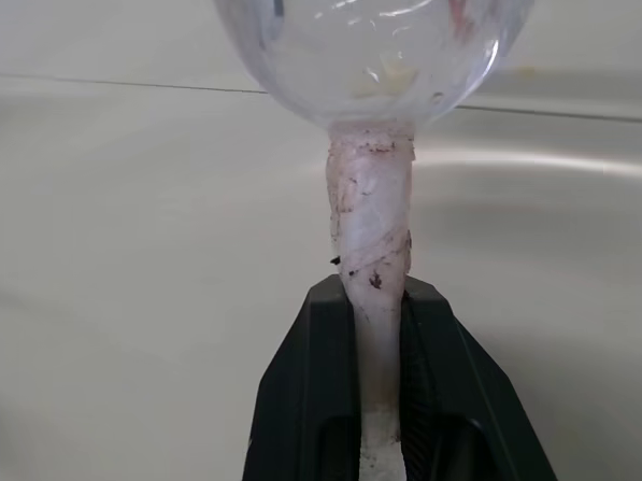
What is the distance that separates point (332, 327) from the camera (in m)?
0.068

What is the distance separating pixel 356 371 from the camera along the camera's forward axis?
62mm

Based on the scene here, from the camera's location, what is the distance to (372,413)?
0.242 ft

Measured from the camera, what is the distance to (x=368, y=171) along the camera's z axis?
78mm

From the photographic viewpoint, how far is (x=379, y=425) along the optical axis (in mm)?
74

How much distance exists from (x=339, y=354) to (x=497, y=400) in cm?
2.4

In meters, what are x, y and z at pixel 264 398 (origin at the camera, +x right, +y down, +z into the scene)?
(-0.008, 0.024, 0.062)

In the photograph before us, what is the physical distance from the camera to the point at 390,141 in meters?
0.079

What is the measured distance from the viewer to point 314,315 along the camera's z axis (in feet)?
0.235

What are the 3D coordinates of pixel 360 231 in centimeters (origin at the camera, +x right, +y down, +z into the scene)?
(0.7, -0.2, 7.7)

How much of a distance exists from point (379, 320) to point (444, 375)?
1.5 cm

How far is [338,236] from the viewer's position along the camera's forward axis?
0.081 m

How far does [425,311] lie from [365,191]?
0.024 meters

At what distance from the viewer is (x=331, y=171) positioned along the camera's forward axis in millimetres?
83

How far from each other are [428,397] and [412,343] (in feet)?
0.034

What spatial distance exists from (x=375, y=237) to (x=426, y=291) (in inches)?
0.56

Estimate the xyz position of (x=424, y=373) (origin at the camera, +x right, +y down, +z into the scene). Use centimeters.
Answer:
(1.6, 2.0, 6.4)

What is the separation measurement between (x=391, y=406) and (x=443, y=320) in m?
0.018
